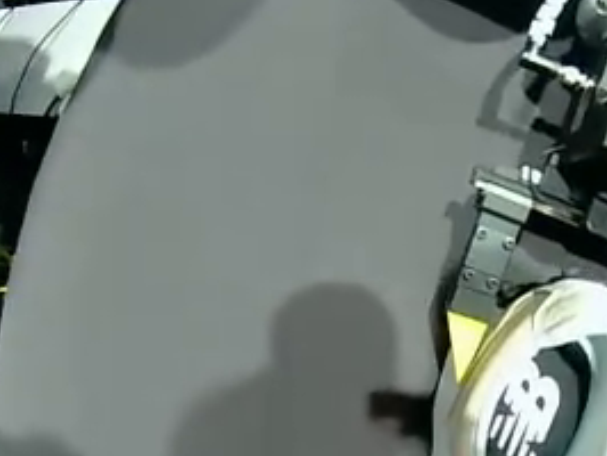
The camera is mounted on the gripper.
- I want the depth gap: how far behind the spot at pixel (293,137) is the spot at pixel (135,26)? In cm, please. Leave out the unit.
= 5.5
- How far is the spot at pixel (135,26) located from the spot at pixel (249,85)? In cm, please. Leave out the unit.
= 13.5
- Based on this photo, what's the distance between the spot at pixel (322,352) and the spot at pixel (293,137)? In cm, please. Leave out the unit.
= 13.5
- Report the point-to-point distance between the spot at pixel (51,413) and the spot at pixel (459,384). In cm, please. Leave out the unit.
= 28.9
